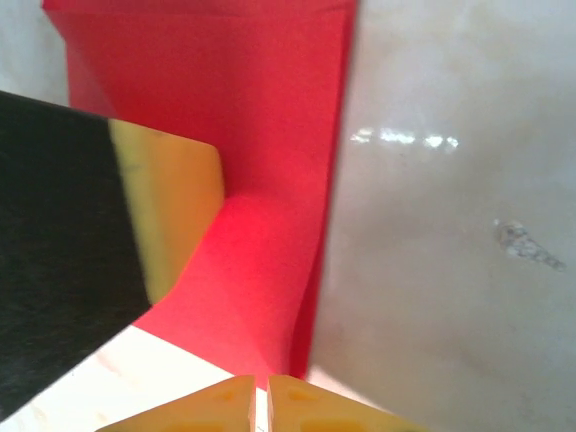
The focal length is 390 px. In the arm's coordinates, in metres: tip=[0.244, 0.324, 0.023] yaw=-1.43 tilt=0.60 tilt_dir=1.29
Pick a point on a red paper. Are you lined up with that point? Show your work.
Red paper: at (238, 75)
Spot straight below the gripper: (290, 366)
Gap right in the picture ≈ -0.014 m
Gap up in the picture ≈ 0.074 m
Picture right, in the arm's axes = (cos(yaw), sin(yaw)) = (cos(-1.43), sin(-1.43)) = (0.140, -0.990)
Picture up, in the arm's axes = (-sin(yaw), cos(yaw)) = (0.990, 0.140)
Move = gap right × picture right + gap up × picture up = -0.014 × (0.140, -0.990) + 0.074 × (0.990, 0.140) = (0.071, 0.024) m
Goal = tip + move = (0.244, 0.324) + (0.071, 0.024) = (0.315, 0.348) m
Length of the move = √(0.071² + 0.024²) = 0.075 m
Lined up (within 0.02 m)? 0.075 ≥ 0.02, so no
